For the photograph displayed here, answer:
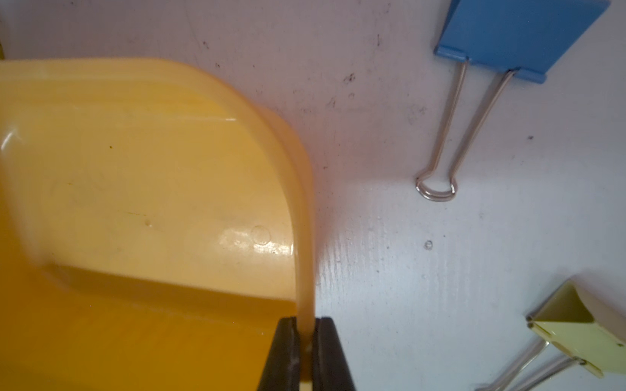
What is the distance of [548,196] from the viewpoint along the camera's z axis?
0.136 m

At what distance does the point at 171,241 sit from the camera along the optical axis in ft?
0.580

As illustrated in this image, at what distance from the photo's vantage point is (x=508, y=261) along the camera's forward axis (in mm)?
149

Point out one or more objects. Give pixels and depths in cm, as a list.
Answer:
- blue binder clip (510, 28): 10.8 cm
- box (136, 177): 16.4 cm
- yellow binder clip (597, 342): 13.6 cm

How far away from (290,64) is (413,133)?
0.076 m

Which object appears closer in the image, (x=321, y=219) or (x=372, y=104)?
(x=372, y=104)

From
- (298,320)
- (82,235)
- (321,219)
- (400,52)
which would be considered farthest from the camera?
(82,235)

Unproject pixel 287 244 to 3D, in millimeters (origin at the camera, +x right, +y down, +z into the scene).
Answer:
(-17, 29, 164)

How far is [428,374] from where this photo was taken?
0.179m

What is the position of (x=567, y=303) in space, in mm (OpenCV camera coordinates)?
(141, 55, 142)

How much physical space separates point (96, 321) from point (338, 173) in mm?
214

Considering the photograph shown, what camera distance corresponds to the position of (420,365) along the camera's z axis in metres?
0.178

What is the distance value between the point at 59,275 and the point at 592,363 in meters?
0.374

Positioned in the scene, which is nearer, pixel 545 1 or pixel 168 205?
pixel 545 1

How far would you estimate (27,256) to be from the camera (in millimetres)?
198

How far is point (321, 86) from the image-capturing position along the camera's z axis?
0.139 metres

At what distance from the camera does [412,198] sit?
148 mm

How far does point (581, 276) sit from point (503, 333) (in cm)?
5.3
